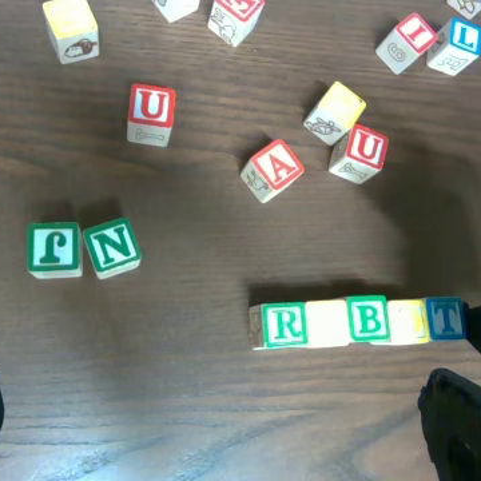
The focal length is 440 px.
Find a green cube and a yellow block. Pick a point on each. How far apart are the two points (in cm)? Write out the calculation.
Green cube: at (54, 246), depth ≈ 26.2 cm
Yellow block: at (342, 104), depth ≈ 32.2 cm
Gap in the image plane ≈ 21.9 cm
Depth gap = 32.2 − 26.2 = 6.0 cm
Total distance = √(gap in the image plane² + depth gap²) = √(21.9² + 6.0²) = 22.7 cm
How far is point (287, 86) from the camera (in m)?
0.35
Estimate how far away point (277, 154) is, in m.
0.30
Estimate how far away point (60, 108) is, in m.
0.31
